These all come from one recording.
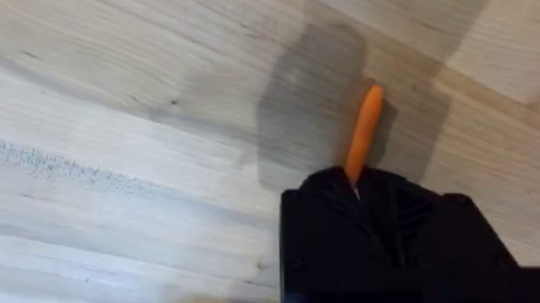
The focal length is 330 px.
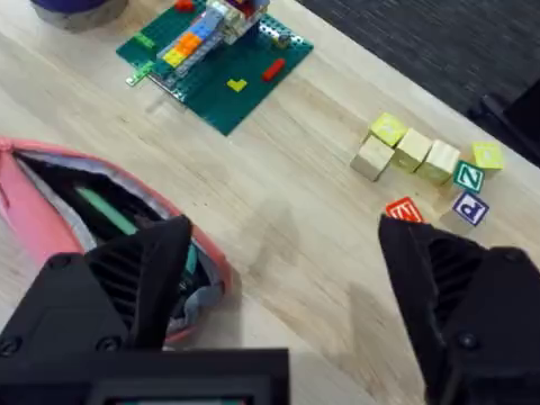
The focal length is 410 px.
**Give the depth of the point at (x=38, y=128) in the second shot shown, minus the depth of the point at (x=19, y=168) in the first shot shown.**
8.8 inches

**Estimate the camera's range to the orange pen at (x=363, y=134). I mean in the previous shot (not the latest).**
About 7.1 inches

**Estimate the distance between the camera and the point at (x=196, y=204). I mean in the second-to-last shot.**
About 8.8 inches

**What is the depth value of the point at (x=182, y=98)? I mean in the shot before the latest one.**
About 6.8 inches

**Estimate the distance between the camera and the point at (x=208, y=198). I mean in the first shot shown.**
About 8.6 inches

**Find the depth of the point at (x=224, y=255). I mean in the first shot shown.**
About 10.2 inches

